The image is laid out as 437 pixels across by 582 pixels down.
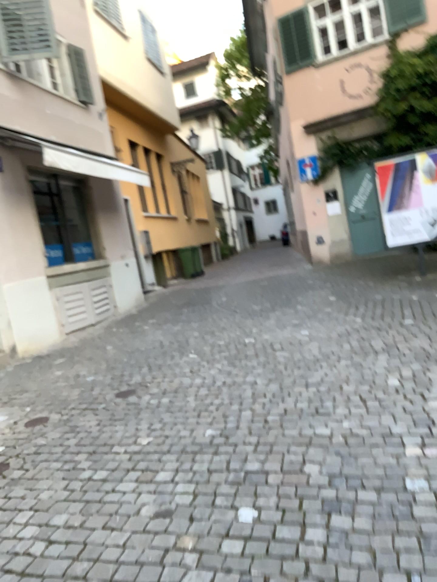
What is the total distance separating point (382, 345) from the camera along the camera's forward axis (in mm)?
4562

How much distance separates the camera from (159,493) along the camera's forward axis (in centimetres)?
258

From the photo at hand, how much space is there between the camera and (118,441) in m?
3.32

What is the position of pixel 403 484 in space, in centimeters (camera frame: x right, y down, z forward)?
(91, 98, 241)

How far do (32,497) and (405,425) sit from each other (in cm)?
222

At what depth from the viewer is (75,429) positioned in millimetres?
3643

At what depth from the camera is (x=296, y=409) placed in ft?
11.3

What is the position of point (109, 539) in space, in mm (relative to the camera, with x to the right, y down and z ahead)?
(-496, 1167, 2252)

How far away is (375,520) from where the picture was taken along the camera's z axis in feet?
7.05

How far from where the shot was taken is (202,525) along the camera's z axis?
225 cm

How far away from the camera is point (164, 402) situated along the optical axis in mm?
3955

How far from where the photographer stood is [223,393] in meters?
3.99

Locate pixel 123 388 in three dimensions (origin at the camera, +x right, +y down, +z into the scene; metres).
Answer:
(-0.86, 0.94, 4.45)

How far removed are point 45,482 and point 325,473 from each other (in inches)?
63.9

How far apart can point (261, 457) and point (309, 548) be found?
0.83m
